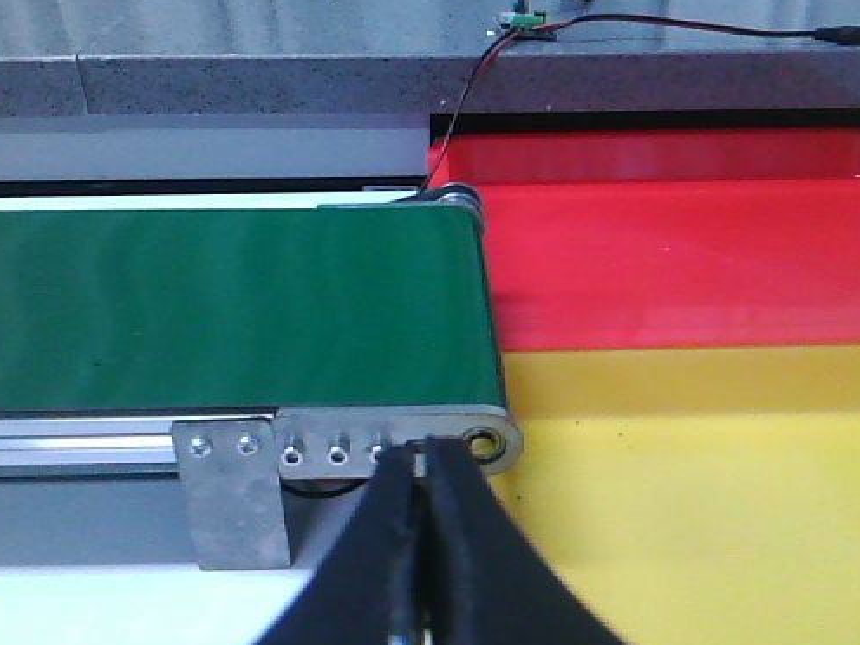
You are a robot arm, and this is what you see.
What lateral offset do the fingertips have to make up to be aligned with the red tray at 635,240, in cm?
12.8 centimeters to the right
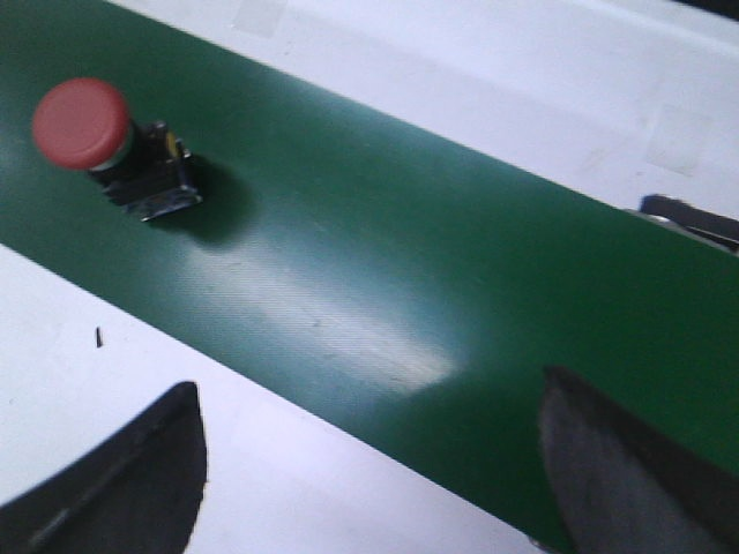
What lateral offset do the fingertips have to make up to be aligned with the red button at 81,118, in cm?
10.2 centimeters to the left
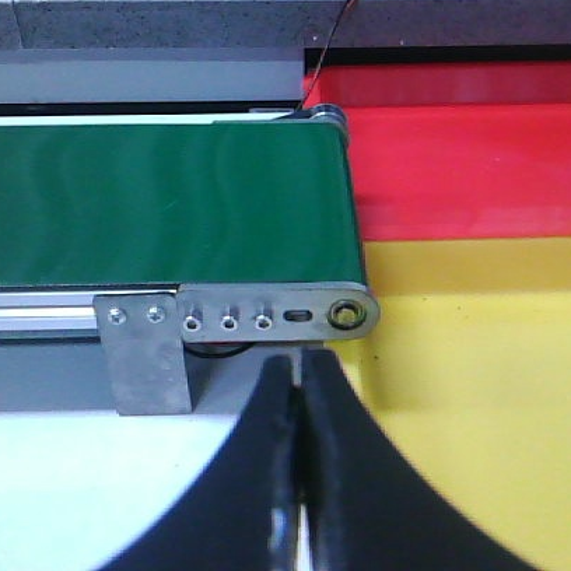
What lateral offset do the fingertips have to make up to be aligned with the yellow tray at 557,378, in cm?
11.9 centimeters to the right
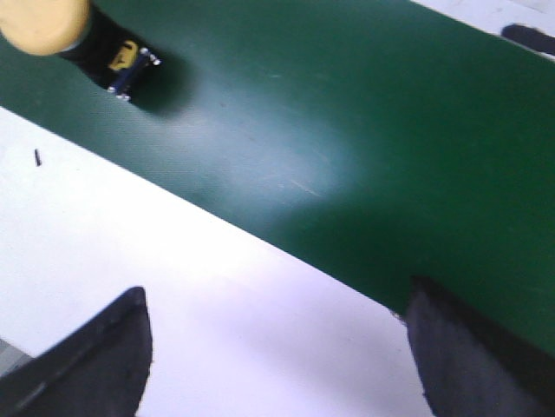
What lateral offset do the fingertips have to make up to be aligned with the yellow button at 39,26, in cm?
8.6 centimeters to the left
